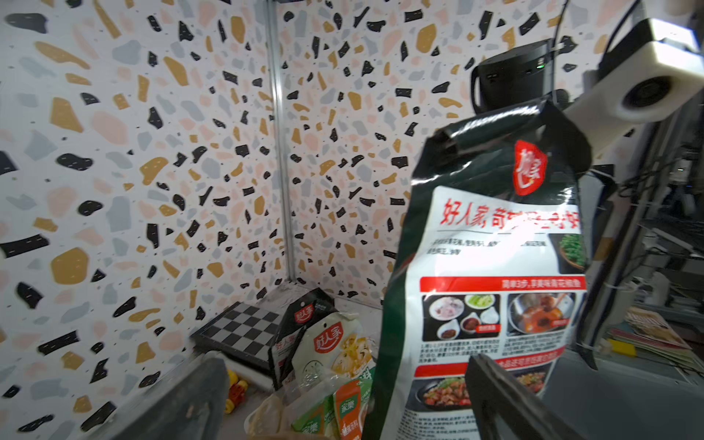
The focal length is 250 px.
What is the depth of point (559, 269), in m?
0.139
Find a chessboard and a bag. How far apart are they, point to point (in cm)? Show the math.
Chessboard: pixel (240, 332), depth: about 71.3 cm
Bag: pixel (487, 283), depth: about 13.1 cm
Gap in the image plane: about 45.9 cm
Depth gap = 71.3 - 13.1 = 58.2 cm
Straight-line distance = sqrt(gap in the image plane^2 + depth gap^2) = sqrt(45.9^2 + 58.2^2) = 74.1 cm
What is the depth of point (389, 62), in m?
0.733
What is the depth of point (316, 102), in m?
0.853
